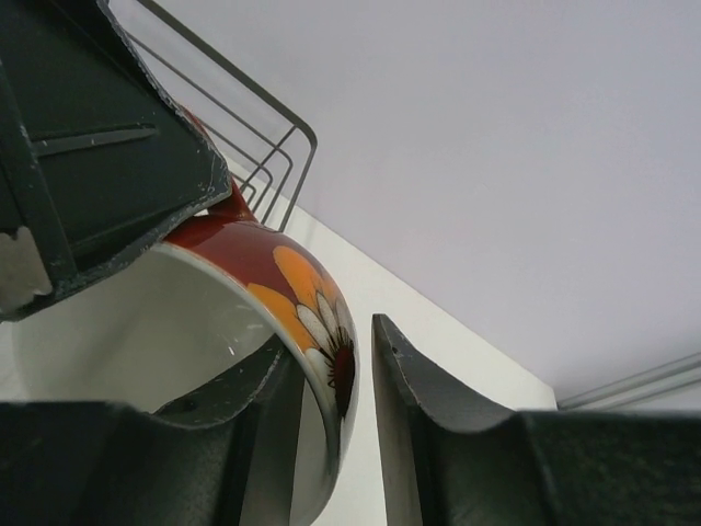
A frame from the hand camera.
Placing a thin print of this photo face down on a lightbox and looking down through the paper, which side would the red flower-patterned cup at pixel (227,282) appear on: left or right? Right.
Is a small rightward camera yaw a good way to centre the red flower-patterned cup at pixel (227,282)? No.
